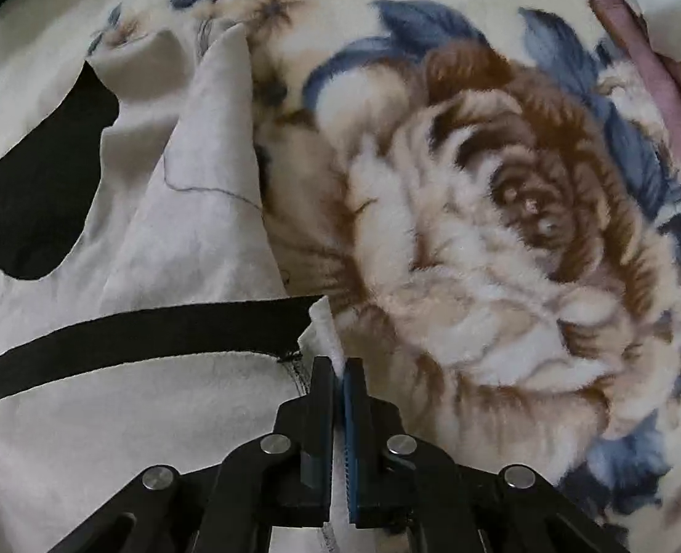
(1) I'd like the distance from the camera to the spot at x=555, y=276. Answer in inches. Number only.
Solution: 5.7
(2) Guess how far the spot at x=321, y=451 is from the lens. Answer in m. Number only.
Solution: 0.078
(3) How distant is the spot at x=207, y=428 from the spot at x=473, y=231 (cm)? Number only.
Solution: 14.2
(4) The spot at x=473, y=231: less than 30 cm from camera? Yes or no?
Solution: Yes
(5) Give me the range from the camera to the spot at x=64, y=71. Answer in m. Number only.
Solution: 0.192
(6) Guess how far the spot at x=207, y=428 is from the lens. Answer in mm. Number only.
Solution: 148
